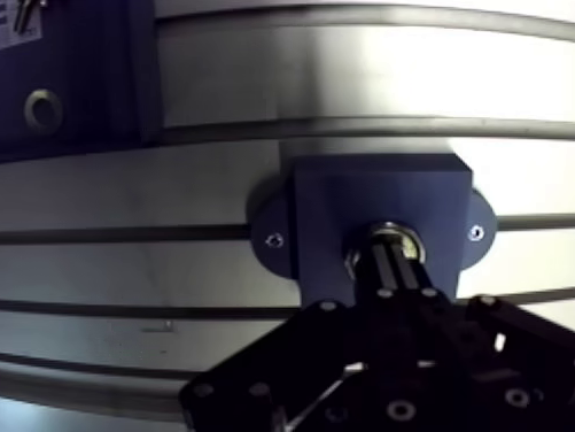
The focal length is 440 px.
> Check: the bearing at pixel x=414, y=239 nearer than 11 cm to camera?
no
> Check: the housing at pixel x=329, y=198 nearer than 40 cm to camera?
yes
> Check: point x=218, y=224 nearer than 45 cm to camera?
yes
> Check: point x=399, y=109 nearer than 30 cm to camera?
yes
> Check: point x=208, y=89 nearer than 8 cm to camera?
no
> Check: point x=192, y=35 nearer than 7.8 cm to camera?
no
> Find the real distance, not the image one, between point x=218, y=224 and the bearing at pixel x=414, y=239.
9.7 cm
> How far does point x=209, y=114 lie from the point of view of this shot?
19.0 cm
